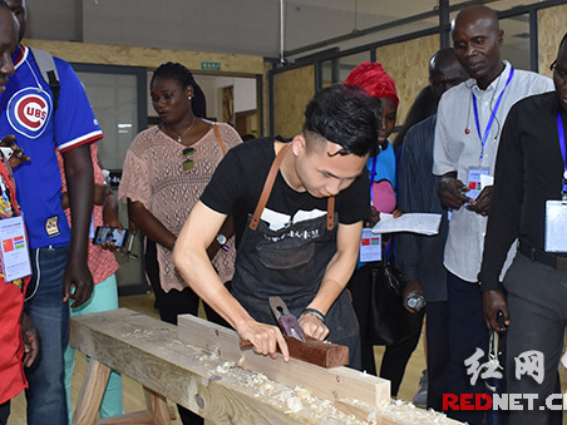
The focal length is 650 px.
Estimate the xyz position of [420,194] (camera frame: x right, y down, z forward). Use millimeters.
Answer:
(621, -80, 2959)

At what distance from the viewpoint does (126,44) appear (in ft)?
27.3

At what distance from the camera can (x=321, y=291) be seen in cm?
199

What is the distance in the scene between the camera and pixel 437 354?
292 cm

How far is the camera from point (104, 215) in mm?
2980

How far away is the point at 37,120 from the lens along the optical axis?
1.97 meters

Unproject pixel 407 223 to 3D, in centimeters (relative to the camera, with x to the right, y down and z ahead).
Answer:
(51, 5, 271)

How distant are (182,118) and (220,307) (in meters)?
1.41

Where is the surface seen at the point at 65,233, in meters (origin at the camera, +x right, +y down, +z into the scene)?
(-0.71, 0.07, 2.08)

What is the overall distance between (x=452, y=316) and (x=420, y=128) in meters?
0.87

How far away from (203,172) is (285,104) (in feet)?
17.4

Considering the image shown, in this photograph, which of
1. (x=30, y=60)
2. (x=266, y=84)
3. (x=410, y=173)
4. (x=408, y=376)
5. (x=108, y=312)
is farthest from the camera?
(x=266, y=84)

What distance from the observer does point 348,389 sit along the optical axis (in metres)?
1.55

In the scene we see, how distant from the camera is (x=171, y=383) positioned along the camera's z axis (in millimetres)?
1918

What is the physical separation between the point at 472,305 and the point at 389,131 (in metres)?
0.89

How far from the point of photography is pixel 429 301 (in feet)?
9.54

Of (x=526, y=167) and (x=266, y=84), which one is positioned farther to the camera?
(x=266, y=84)

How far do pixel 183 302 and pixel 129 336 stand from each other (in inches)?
25.7

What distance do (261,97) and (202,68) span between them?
93 cm

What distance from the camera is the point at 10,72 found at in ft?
4.78

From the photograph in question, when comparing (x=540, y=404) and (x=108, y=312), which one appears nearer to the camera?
(x=540, y=404)

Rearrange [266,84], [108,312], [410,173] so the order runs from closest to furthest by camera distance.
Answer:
[108,312] < [410,173] < [266,84]

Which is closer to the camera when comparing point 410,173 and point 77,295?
point 77,295
